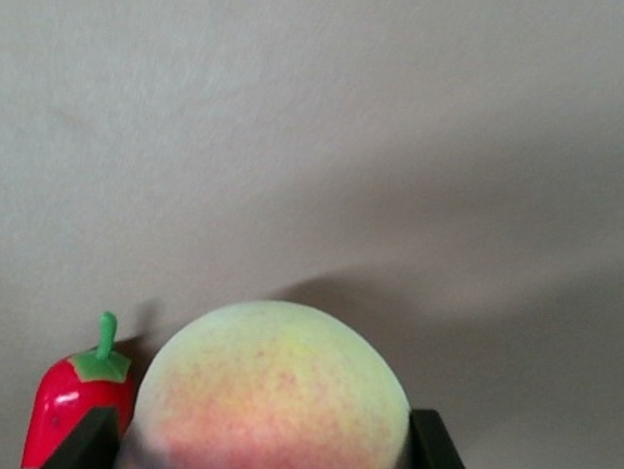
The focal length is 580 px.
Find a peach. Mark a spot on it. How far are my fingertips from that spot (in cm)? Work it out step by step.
Where the fingertips would meet: pixel (268, 428), depth ≈ 16.4 cm
Peach: pixel (270, 423), depth ≈ 12.4 cm
Forward = object depth − fingertip depth = 12.4 − 16.4 = -4.0 cm
Right of the fingertips ≈ 0.3 cm
Down from the fingertips ≈ -1.6 cm
Distance = √(forward² + right² + down²) = √((-4.0)² + 0.3² + (-1.6)²) = 4.3 cm
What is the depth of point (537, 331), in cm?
20.1
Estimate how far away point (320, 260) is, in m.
0.203
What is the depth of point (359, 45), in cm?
19.1
